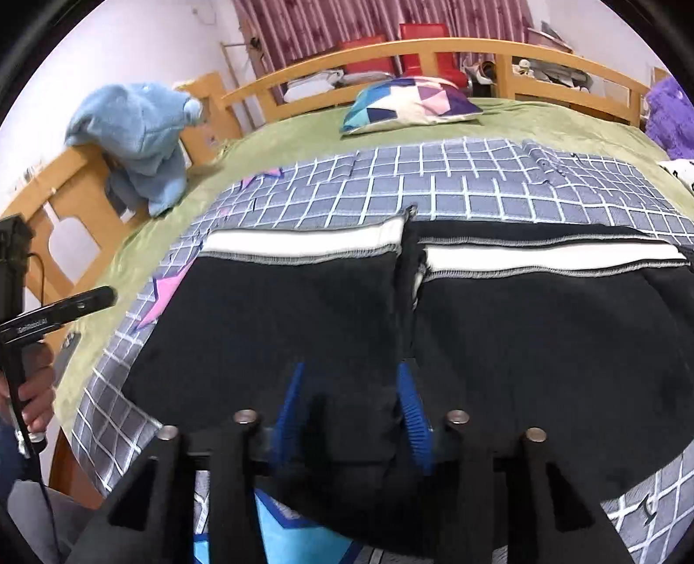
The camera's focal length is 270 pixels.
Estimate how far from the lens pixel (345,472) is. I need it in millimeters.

133 millimeters

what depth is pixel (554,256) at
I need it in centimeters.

19.6 centimeters

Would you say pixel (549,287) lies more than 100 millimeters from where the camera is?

yes

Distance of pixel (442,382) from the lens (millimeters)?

158 millimeters

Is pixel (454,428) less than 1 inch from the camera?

no

